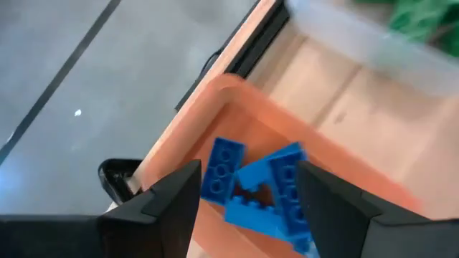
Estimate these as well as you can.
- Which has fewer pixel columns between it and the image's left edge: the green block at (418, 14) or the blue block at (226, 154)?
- The blue block
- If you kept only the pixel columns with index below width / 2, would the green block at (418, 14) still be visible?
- No
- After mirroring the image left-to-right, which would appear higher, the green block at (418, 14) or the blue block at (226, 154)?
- The green block
